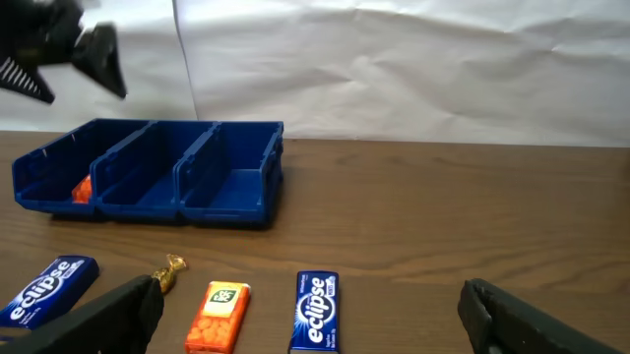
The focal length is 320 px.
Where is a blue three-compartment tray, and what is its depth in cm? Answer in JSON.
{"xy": [193, 171], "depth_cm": 38.5}
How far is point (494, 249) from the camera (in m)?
0.36
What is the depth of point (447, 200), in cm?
44.4
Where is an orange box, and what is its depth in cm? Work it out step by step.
Location: (213, 333)
Opposite edges: (198, 312), (240, 326)
Apparent span = √((240 − 198)² + (326 − 312)²) = 44 px
Physical span ≈ 3.8 cm
Depth = focal length × physical span / apparent span = 320 × 3.8 / 44 = 27.6 cm
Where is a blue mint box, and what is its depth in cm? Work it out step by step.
Location: (316, 324)
Opposite edges: (295, 312), (338, 312)
Apparent span = 338 − 295 = 43 px
Physical span ≈ 3.4 cm
Depth = focal length × physical span / apparent span = 320 × 3.4 / 43 = 25.3 cm
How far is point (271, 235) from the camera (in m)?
0.38
